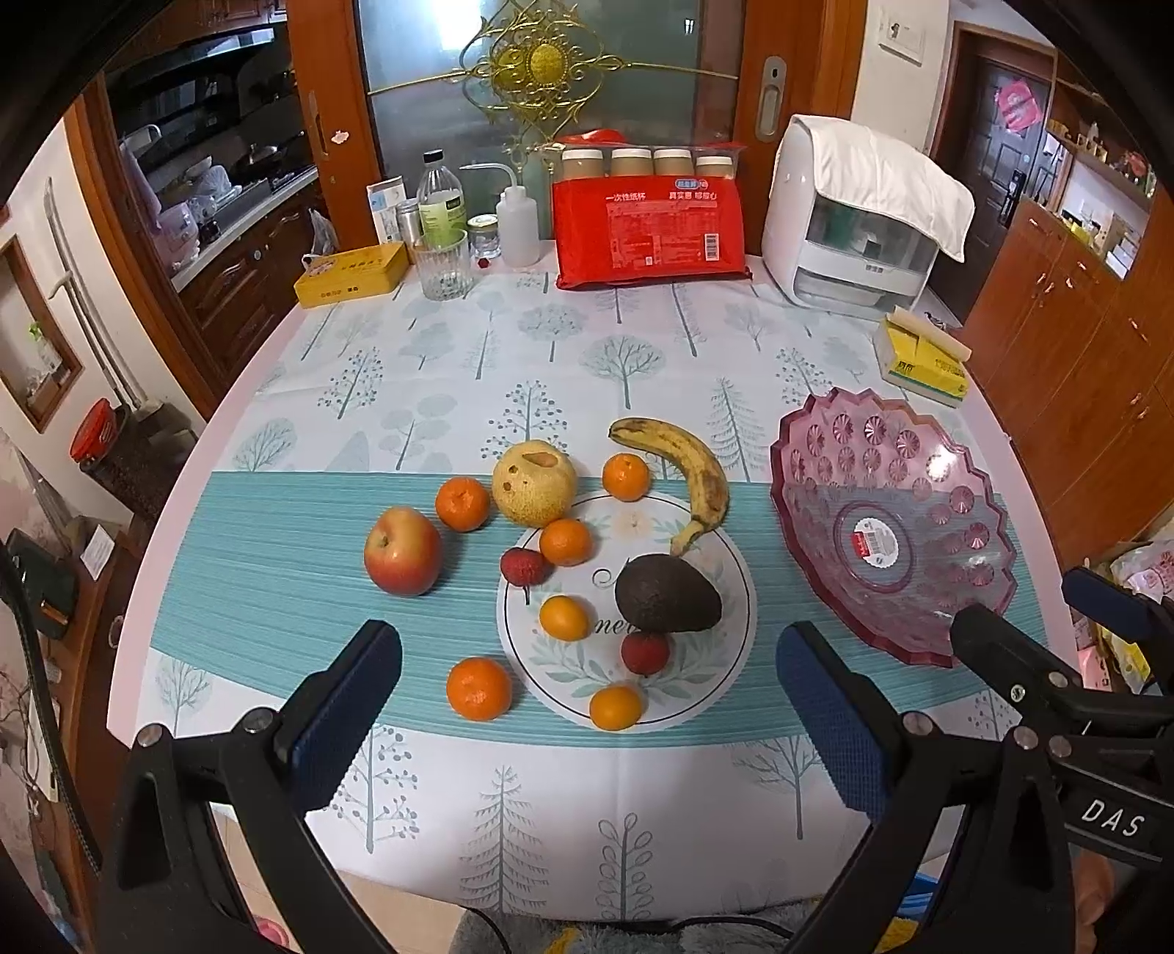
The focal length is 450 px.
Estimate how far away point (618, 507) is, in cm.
39.2
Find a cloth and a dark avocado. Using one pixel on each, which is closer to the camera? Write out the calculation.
Cloth: at (870, 170), depth ≈ 37.5 cm
Dark avocado: at (662, 594), depth ≈ 29.7 cm
Comparison: 29.7 < 37.5
Closer: dark avocado
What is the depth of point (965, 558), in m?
0.319
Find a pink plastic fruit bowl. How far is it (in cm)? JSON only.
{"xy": [894, 528], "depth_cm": 37.2}
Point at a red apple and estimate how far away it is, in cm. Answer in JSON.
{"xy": [401, 555], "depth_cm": 30.8}
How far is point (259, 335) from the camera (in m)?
1.276
